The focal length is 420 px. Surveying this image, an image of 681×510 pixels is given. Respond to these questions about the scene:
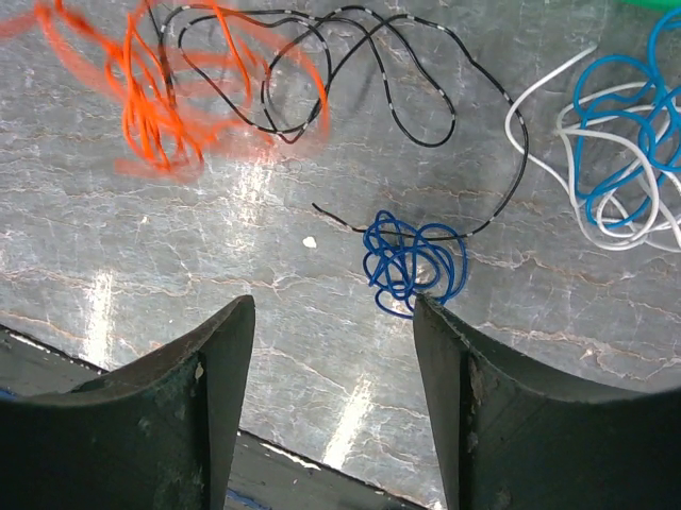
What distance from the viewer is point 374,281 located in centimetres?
22.4

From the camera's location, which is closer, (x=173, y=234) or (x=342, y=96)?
(x=342, y=96)

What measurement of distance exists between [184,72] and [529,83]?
0.528 ft

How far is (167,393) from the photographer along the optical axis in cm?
7.3

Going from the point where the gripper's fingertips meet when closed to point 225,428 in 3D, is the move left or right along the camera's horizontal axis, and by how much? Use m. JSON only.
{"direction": "left", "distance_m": 0.028}

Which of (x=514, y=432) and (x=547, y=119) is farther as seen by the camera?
(x=547, y=119)

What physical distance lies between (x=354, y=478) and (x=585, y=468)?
26.1 centimetres

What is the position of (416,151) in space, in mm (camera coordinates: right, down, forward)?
(37, -49, 196)

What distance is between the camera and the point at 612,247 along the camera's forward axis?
0.637 feet

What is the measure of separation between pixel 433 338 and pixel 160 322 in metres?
0.20

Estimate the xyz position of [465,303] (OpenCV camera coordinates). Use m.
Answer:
(0.067, 0.025, 0.219)

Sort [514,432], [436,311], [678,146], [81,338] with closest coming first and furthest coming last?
[514,432] < [436,311] < [678,146] < [81,338]

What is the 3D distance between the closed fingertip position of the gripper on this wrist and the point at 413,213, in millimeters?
80

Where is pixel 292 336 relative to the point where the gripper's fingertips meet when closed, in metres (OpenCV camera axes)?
(-0.026, 0.030, 0.099)

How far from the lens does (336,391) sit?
257mm

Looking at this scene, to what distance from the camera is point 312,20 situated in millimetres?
184

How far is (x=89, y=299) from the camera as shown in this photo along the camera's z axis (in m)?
0.27

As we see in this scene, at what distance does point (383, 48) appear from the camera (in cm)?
18.3

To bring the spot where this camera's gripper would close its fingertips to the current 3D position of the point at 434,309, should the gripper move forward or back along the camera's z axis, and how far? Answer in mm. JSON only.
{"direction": "back", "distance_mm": 22}

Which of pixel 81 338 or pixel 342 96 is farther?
pixel 81 338

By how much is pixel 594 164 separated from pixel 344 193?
0.11 metres

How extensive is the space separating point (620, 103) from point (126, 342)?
12.06 inches

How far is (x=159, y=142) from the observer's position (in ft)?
0.72

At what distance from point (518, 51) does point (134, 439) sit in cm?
19.1

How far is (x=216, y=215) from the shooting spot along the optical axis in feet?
0.75

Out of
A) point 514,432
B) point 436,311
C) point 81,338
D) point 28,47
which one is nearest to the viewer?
point 514,432

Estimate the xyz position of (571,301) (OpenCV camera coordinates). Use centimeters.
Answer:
(11.7, 2.3, 20.7)
